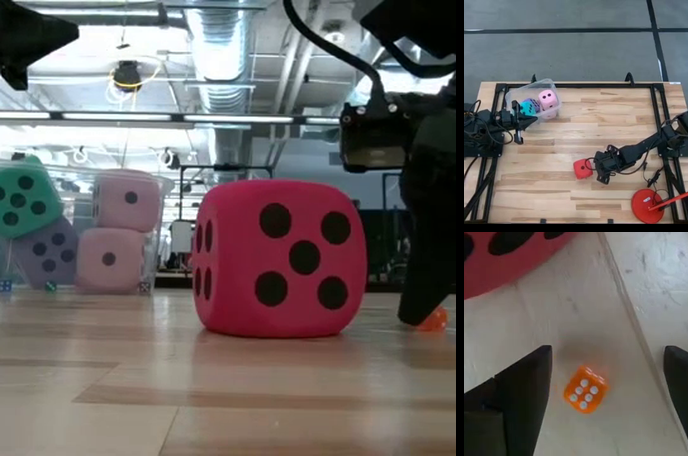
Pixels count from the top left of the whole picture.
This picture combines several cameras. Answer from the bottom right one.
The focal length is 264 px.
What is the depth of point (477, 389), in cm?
6.7
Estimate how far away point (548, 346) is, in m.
0.10
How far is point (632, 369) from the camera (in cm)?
11.1
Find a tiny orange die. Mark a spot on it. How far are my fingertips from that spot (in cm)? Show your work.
Where the fingertips would meet: pixel (609, 355), depth: about 10.9 cm
Tiny orange die: pixel (585, 389), depth: about 10.9 cm
Forward = object depth - fingertip depth = 10.9 - 10.9 = 0.0 cm
Right of the fingertips: about -1.0 cm
Down from the fingertips: about 1.4 cm
Straight-line distance = sqrt(forward^2 + right^2 + down^2) = sqrt(0.0^2 + (-1.0)^2 + 1.4^2) = 1.7 cm
